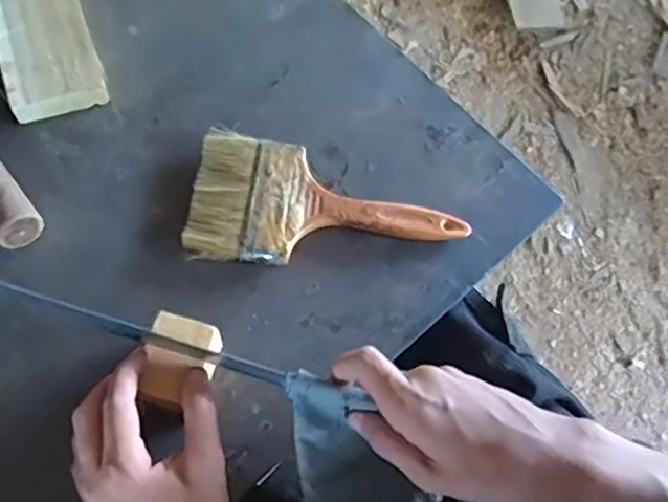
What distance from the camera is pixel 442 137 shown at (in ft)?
1.572

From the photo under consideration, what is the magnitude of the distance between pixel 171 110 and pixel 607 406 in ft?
3.467

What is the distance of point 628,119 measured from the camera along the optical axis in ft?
4.872

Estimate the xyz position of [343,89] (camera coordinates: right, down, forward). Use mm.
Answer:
(7, -123, 488)

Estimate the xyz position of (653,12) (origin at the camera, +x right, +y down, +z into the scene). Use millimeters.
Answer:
(775, -579, 1607)

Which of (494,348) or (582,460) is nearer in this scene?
(582,460)

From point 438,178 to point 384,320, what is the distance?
4.49 inches

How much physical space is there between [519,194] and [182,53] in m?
0.276

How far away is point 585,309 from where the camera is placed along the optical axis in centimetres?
127.0

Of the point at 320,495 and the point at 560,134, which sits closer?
the point at 320,495

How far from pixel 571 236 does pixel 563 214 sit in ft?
0.171

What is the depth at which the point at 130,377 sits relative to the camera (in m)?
0.331

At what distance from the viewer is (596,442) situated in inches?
11.94

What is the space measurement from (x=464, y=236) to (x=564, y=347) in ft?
2.930

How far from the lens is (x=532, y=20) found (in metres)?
1.573

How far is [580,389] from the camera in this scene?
1.210 metres

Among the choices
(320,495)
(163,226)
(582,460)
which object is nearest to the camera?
(582,460)

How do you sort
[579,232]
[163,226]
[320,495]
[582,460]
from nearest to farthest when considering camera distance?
[582,460], [320,495], [163,226], [579,232]

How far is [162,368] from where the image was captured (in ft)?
1.146

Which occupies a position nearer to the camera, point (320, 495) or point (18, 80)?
point (320, 495)

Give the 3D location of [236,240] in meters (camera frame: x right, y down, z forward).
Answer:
(-0.066, -0.007, 0.414)

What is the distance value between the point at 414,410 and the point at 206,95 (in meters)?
0.289

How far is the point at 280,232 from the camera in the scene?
41.8 cm
